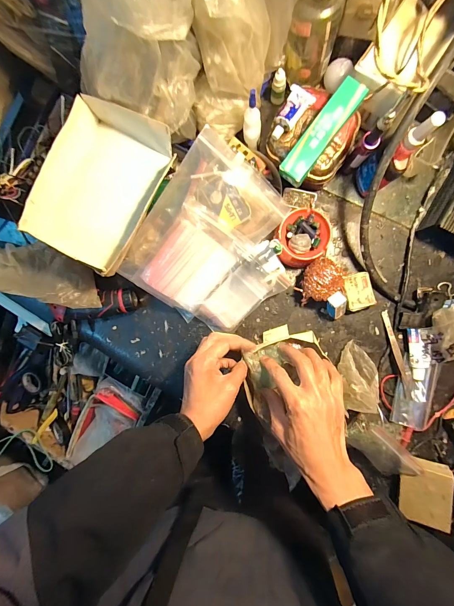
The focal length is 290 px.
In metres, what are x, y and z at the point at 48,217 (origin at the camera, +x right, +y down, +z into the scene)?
(-0.235, -0.112, 0.376)

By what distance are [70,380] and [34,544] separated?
451 millimetres

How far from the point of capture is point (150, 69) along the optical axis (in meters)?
0.312

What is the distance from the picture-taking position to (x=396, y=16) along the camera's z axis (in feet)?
1.191

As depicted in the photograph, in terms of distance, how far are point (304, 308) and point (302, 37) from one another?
362mm

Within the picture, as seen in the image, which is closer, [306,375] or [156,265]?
[306,375]

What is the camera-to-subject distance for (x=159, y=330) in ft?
1.637

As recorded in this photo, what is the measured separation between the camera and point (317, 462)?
0.333 metres

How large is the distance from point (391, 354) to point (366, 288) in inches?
4.66

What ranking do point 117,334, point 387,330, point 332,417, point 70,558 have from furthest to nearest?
point 117,334 → point 387,330 → point 332,417 → point 70,558

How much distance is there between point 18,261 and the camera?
16.81 inches

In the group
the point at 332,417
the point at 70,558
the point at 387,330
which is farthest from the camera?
the point at 387,330

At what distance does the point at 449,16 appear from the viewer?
1.166ft

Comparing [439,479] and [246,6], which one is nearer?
[246,6]

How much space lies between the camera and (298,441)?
1.133 ft

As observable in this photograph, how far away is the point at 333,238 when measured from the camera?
46.9 centimetres

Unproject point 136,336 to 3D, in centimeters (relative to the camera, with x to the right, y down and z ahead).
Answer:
(-16.1, 5.9, 50.8)

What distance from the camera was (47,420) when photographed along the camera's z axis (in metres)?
0.708

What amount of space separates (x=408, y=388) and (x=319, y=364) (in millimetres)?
176

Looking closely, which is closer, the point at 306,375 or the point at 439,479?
the point at 306,375

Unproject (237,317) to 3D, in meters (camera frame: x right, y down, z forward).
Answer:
(0.018, 0.024, 0.472)

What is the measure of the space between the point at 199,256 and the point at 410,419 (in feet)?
1.356

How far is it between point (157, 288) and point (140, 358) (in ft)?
0.474
